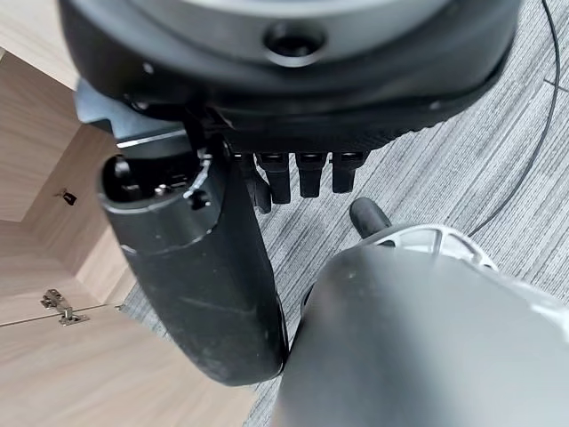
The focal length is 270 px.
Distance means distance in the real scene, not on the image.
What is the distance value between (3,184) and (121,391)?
18.01 inches

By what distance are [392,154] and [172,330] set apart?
0.518 meters

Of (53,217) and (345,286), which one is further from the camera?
(53,217)

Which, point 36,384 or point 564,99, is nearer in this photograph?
point 36,384

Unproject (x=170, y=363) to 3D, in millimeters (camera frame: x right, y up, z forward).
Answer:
(-230, -284, 541)

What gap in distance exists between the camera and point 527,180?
46.1 centimetres

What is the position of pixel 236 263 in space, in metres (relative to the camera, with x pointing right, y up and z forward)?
(-0.012, -0.011, 0.070)

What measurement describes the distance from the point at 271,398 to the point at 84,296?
40.7 centimetres

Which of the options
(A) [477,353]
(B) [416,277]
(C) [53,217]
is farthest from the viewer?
(C) [53,217]

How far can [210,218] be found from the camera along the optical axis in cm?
6.2

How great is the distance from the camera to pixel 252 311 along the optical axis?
0.262 feet

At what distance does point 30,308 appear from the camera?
416 millimetres

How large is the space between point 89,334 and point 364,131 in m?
0.586

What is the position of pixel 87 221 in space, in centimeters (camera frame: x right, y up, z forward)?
(-39.1, 0.3, 53.3)

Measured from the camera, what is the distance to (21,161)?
1.695 ft

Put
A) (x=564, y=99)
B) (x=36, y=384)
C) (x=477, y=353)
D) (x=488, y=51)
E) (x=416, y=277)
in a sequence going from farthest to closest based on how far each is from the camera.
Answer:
(x=564, y=99) > (x=36, y=384) > (x=416, y=277) > (x=477, y=353) > (x=488, y=51)

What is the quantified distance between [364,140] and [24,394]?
20.09 inches

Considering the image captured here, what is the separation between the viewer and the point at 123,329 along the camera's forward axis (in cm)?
53.6

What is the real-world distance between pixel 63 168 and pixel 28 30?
405 mm

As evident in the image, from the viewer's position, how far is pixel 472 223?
471mm

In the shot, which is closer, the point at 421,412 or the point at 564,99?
the point at 421,412

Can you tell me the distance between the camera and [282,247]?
54.1cm

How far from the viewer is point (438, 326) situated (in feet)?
0.273
